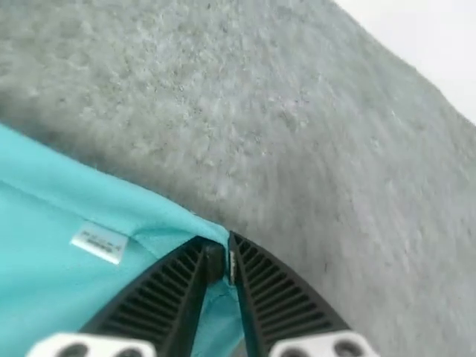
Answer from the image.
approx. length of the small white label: 1.7 centimetres
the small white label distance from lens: 12.0 centimetres
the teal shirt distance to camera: 11.8 centimetres
